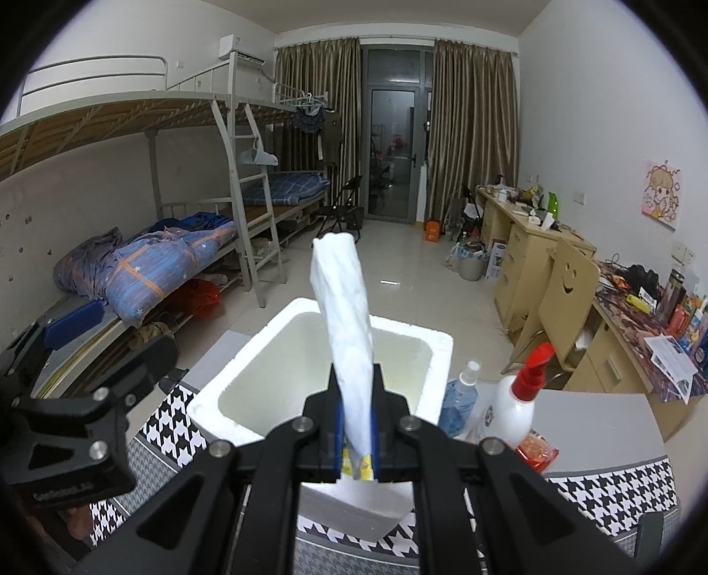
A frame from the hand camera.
Say which is nearer to the lens: the spot at column 158, row 254 or the spot at column 473, row 357.
spot at column 158, row 254
Does the gap between the lens and the spot at column 144, row 248 exceed 73 cm?
yes
Estimate how far from the lens the spot at column 359, row 76 is. Answer in cm.
263
What's the depth of the spot at column 317, row 125 in this frame, in cm?
234
Where along the depth axis is the spot at column 498, row 358, counting from the camera, in cm?
148
how far away is the spot at column 158, row 254 from the spot at column 144, row 248
Answer in cm.
9
dist the spot at column 447, row 115 to the spot at column 498, row 358, in cm?
294
